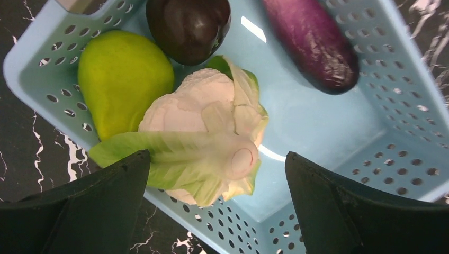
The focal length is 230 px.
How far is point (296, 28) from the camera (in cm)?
18.3
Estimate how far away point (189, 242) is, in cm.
30.7
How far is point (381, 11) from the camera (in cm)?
14.0
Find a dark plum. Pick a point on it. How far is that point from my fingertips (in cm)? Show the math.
Where the fingertips would meet: at (216, 156), depth ≈ 14.9 cm
Dark plum: at (187, 24), depth ≈ 15.5 cm
Forward = object depth - fingertip depth = 15.5 - 14.9 = 0.6 cm
Right of the fingertips ≈ -2.0 cm
Down from the fingertips ≈ -8.9 cm
Straight-line distance = √(forward² + right² + down²) = √(0.6² + (-2.0)² + (-8.9)²) = 9.1 cm
